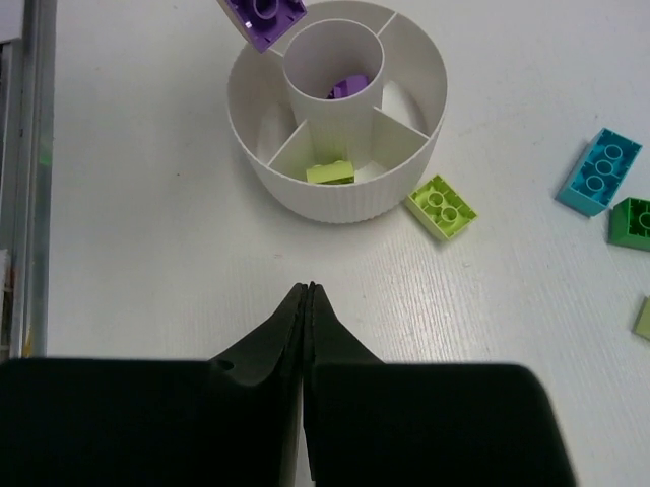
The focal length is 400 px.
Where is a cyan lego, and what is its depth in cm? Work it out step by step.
Position in the image: (594, 182)
Opposite edges: (576, 210), (621, 136)
Apparent size = sqrt((621 - 576)**2 + (210 - 136)**2) = 87 px
Physical size ~ 6.8 cm
Depth = focal length * physical size / apparent size = 400 * 6.8 / 87 = 31.3 cm
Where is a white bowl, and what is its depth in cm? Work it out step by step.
Position in the image: (384, 127)
Opposite edges: (253, 168), (438, 52)
Apparent size = sqrt((438 - 253)**2 + (168 - 52)**2) = 218 px
Physical size ~ 14.8 cm
Depth = focal length * physical size / apparent size = 400 * 14.8 / 218 = 27.2 cm
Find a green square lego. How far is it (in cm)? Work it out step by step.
Position in the image: (437, 205)
Opposite edges: (422, 224), (457, 193)
Apparent size = sqrt((457 - 422)**2 + (224 - 193)**2) = 47 px
Physical size ~ 3.6 cm
Depth = focal length * physical size / apparent size = 400 * 3.6 / 47 = 30.6 cm
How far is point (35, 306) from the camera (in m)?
0.341
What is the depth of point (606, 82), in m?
0.352
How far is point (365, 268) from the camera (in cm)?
32.4
